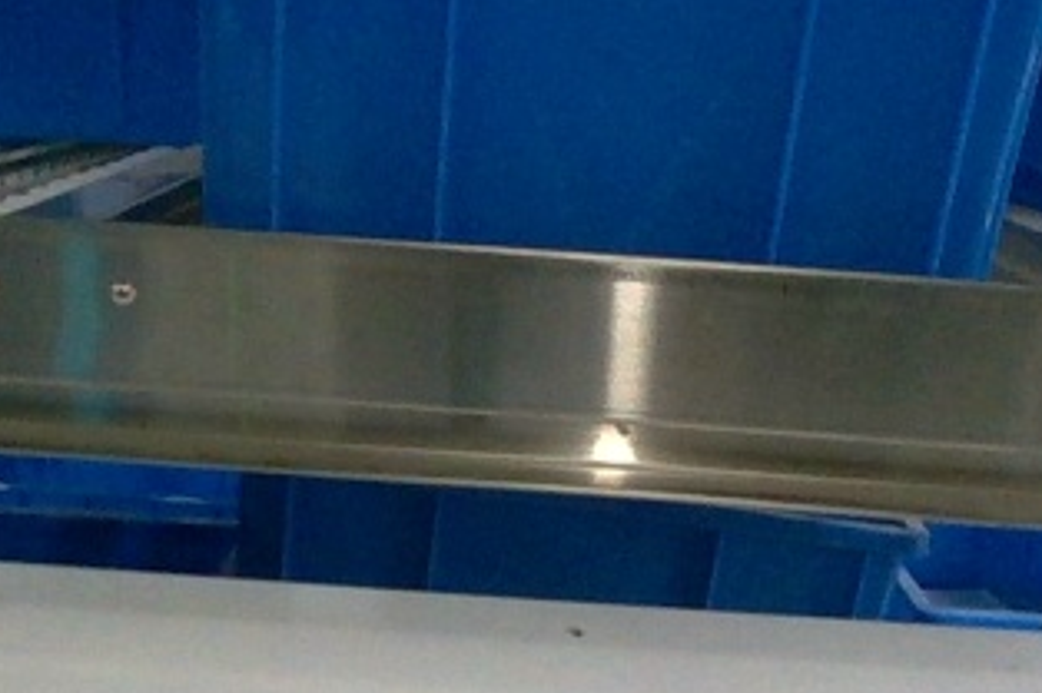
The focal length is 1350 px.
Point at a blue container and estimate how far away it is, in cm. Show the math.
Position in the image: (479, 41)
Edges: (207, 19), (1032, 77)
Span in pixels = sqrt((1032 - 207)^2 + (77 - 19)^2) = 827 px
Actual span ≈ 31.4 cm
Depth = focal length * actual span / span in pixels = 1350 * 31.4 / 827 = 51.3 cm
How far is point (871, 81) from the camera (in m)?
0.51
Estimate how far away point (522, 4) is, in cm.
50.1
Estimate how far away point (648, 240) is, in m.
0.54
